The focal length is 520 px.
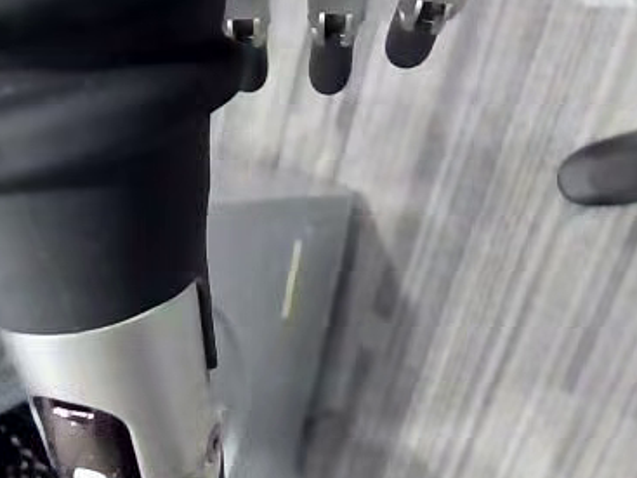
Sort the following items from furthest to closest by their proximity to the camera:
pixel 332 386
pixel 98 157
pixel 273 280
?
pixel 332 386, pixel 273 280, pixel 98 157

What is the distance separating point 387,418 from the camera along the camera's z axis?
71.8 centimetres

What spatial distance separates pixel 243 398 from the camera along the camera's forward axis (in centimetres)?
59.7

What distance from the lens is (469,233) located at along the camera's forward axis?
25.07 inches

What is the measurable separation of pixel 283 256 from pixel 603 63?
1.225 ft

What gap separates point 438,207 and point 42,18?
0.627m

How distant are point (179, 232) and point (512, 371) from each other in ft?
2.104

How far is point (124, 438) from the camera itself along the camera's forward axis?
0.064 metres

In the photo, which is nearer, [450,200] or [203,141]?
[203,141]

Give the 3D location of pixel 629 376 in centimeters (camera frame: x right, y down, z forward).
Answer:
(30.9, 13.7, 59.4)

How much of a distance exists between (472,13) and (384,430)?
0.521m

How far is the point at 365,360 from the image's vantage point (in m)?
0.722

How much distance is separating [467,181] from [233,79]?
59.7cm

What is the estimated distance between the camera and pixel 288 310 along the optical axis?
2.075ft

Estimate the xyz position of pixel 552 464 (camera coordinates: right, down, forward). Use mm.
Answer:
(252, 246, 638)

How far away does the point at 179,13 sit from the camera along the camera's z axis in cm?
5.0

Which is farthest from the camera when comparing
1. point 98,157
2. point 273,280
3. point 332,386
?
point 332,386

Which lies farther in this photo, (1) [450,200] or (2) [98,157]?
(1) [450,200]

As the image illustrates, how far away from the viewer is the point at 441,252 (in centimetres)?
65.3

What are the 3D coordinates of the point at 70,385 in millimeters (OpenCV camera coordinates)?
(-29, 17, 59)

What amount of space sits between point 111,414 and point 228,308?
0.469 m

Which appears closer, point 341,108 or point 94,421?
point 94,421

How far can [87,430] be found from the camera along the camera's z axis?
62mm
